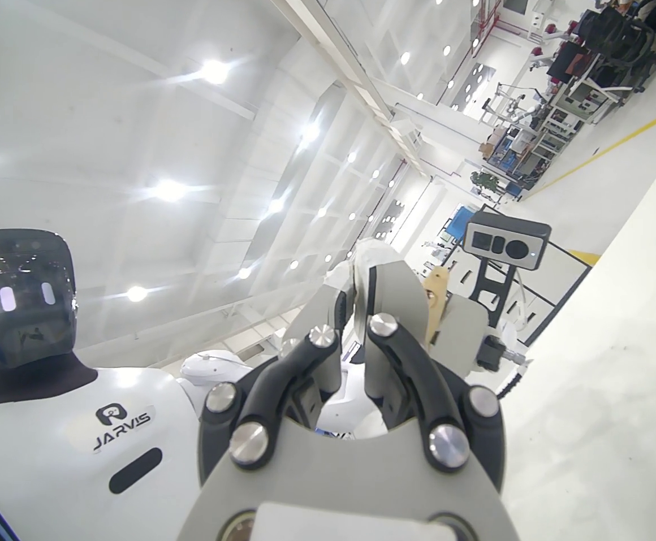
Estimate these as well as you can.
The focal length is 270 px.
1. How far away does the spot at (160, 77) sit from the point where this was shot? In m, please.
About 2.41 m
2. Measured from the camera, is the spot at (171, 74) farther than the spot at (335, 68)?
No
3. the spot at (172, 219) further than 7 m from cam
No
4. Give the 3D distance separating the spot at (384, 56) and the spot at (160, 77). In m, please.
About 3.75 m
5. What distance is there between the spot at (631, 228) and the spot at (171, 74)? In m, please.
About 3.40 m
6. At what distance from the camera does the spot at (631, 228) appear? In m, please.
About 0.42 m
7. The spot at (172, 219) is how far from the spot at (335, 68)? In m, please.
About 3.01 m
